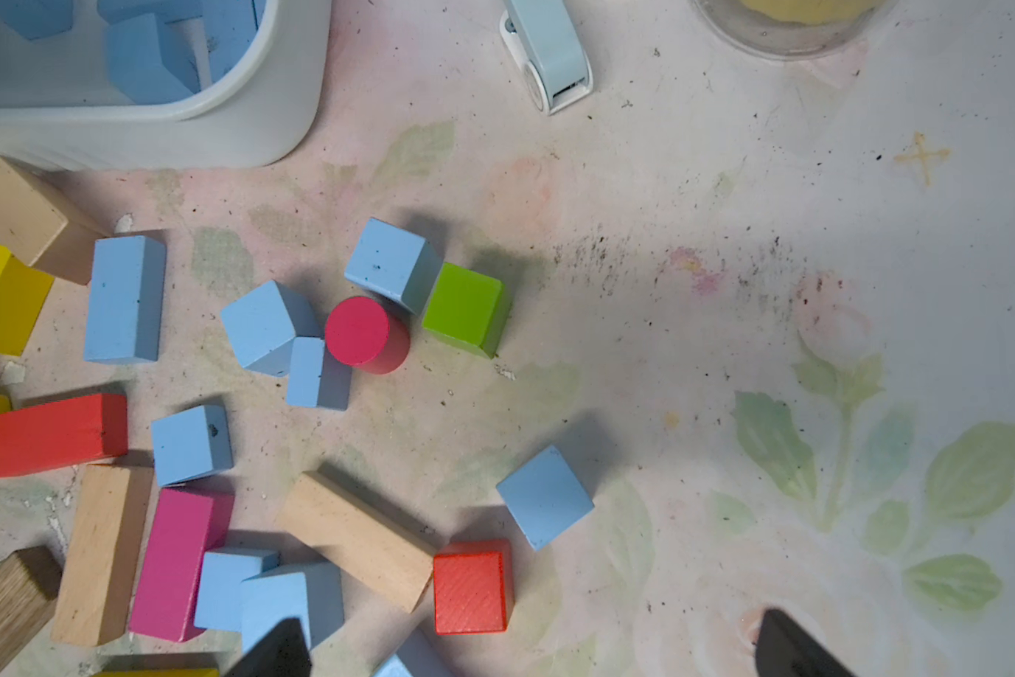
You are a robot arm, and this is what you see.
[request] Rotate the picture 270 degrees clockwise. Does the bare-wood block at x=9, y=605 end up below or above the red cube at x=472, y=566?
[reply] below
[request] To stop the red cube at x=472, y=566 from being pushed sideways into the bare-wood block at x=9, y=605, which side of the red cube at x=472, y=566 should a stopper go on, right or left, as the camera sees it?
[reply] left
